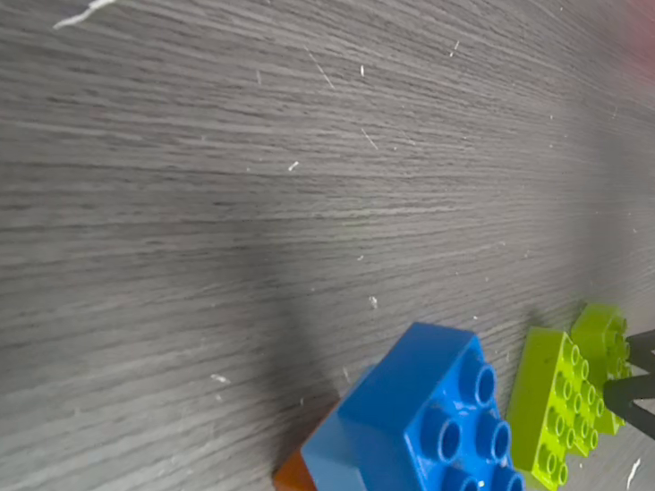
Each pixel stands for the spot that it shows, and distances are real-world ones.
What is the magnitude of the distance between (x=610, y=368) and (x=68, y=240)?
28.5 cm

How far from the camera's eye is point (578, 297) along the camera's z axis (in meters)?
0.334

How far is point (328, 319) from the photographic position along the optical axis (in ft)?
0.604

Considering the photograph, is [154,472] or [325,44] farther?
[325,44]

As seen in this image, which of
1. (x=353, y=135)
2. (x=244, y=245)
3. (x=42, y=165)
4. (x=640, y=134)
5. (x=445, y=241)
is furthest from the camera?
(x=640, y=134)

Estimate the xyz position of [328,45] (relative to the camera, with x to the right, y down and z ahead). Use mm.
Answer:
(2, -56, 179)

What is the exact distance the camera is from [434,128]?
0.221 metres

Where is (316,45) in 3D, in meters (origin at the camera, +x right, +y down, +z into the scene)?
(-0.002, -0.055, 0.176)

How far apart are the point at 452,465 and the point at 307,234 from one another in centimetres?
7.3

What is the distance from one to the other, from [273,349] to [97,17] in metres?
0.087

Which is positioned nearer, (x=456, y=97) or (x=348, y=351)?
(x=348, y=351)

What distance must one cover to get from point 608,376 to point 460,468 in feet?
0.705

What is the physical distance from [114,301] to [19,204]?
27 mm

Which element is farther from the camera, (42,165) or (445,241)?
(445,241)

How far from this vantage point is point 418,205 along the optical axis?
0.214 m

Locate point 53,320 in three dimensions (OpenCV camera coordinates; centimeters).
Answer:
(-5.3, 1.4, 12.7)

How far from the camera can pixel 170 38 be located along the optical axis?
14.3 centimetres

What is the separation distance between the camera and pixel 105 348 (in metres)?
0.135

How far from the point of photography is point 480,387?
0.139 meters

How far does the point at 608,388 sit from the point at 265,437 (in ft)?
0.707

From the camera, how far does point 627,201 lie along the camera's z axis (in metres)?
0.399

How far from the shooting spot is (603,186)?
362mm

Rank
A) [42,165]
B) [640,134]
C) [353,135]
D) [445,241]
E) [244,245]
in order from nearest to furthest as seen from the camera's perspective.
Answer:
[42,165]
[244,245]
[353,135]
[445,241]
[640,134]
